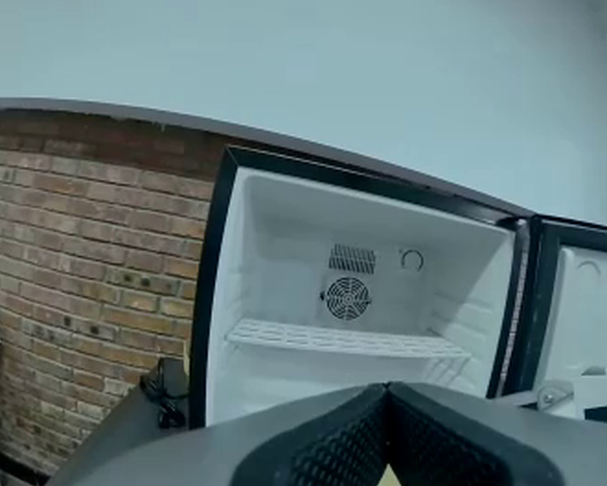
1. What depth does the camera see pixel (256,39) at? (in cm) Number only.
73
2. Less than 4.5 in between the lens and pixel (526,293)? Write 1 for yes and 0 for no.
0
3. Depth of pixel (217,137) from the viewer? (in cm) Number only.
85
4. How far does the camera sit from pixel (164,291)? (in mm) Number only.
836
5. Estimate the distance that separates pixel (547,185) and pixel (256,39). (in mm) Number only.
1122
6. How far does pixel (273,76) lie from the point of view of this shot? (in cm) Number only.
73
